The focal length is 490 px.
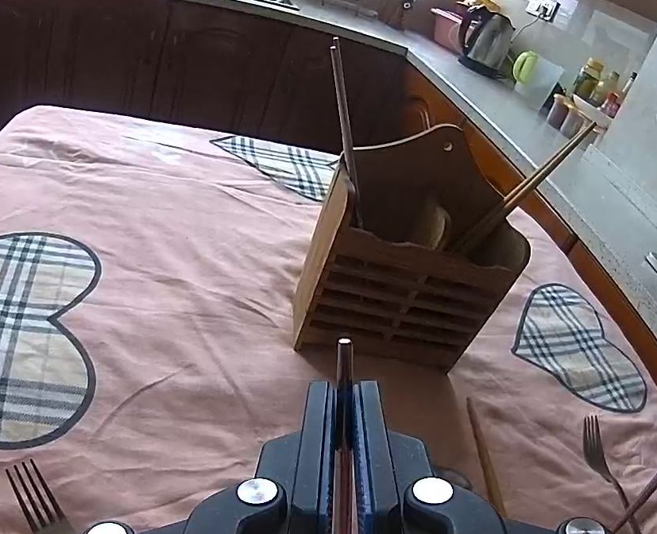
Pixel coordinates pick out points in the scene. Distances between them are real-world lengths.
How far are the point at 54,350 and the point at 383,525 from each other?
0.325 m

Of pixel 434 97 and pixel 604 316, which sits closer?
pixel 604 316

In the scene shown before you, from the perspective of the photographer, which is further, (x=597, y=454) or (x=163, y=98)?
(x=163, y=98)

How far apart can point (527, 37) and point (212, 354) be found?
192.3 cm

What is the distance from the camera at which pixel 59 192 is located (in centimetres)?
45.4

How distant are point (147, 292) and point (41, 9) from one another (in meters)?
1.328

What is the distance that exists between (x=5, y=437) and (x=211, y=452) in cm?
14.1

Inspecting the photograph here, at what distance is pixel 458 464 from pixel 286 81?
1.396 m

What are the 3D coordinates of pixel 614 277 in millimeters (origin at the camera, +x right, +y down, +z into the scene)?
(427, 16, 645)

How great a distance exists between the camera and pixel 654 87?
99.5 cm

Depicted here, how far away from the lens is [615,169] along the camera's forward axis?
107.7 centimetres

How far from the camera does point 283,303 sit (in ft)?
1.456

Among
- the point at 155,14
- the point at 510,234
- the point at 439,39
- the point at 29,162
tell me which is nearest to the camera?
the point at 510,234

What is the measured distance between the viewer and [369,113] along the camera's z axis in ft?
5.345

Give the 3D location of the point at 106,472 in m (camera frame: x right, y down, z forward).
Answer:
(-0.140, 0.128, 0.265)

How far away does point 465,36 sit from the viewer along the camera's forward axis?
1.677 metres

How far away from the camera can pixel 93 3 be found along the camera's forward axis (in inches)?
47.03

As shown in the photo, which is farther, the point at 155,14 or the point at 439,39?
the point at 439,39

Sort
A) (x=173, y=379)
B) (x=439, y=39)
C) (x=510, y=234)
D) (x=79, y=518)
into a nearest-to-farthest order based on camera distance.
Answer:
(x=79, y=518) → (x=173, y=379) → (x=510, y=234) → (x=439, y=39)

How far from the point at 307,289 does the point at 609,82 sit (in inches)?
56.27

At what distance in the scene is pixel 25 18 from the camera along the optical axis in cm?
116.0

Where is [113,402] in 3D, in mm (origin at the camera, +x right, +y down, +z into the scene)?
(-148, 92, 305)

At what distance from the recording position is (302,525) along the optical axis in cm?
7.0
